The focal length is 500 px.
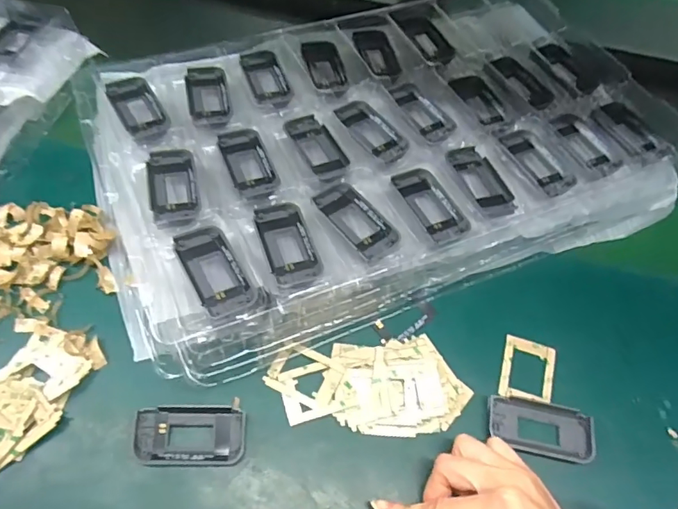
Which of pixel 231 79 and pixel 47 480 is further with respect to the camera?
pixel 231 79

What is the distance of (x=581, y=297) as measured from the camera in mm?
438

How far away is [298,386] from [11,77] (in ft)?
1.290

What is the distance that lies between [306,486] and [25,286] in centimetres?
26.9

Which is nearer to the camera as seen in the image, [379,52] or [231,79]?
[231,79]

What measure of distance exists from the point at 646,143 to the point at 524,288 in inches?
7.45

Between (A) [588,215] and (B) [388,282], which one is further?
(A) [588,215]

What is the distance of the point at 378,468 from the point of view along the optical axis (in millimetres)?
348

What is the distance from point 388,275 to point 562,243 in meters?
0.195

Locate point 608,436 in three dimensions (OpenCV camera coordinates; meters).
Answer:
(0.206, 0.139, 0.383)

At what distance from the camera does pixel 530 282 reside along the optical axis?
1.450ft

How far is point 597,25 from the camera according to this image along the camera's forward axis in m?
0.990

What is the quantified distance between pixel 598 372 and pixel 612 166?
188 mm

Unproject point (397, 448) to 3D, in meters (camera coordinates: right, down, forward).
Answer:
(0.042, 0.140, 0.356)

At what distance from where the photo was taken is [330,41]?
51.4cm

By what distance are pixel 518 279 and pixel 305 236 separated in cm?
19.8

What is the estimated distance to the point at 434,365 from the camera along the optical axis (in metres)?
0.382

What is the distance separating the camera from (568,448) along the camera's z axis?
0.363 meters

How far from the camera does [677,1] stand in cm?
91.2

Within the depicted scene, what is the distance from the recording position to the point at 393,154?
443 millimetres

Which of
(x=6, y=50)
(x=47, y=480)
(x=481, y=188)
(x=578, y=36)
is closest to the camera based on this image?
(x=47, y=480)

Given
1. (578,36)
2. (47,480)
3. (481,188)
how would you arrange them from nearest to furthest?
(47,480), (481,188), (578,36)

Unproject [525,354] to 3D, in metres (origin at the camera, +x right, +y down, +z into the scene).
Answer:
(0.149, 0.080, 0.400)
